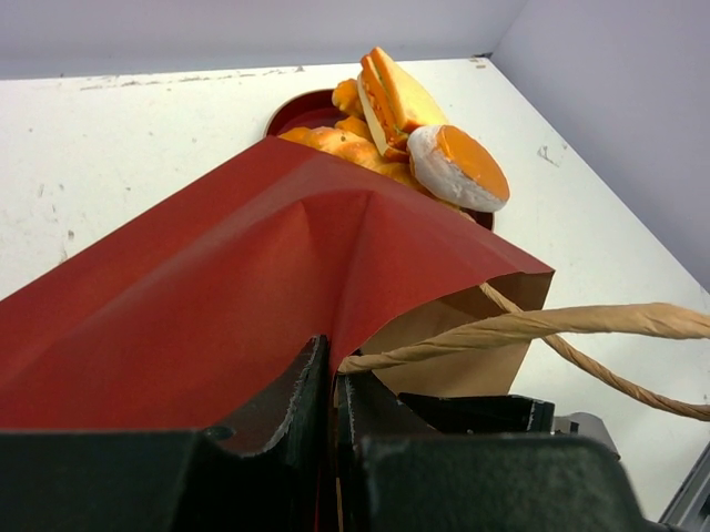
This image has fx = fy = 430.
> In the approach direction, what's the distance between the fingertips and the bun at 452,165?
Still 9.6 in.
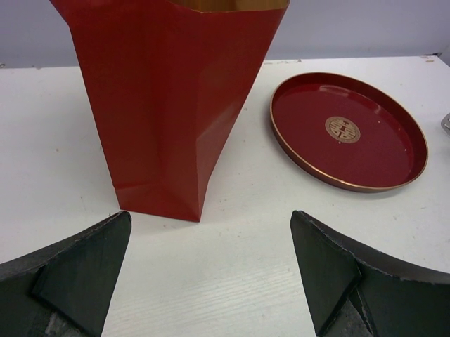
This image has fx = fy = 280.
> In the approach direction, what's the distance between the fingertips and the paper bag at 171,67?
Still 5.1 in.
